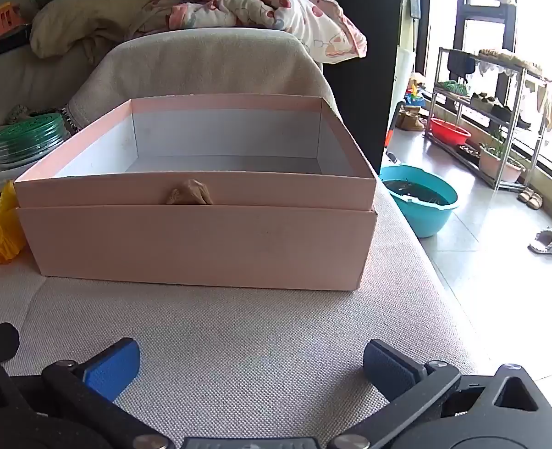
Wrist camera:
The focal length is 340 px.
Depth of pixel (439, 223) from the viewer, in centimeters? 117.7 cm
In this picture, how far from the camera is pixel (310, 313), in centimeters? 17.4 cm
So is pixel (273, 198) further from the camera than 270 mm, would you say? nope
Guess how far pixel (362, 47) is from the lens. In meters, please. 0.639 m
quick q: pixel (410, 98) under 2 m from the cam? nope
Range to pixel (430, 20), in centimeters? 265.4 cm
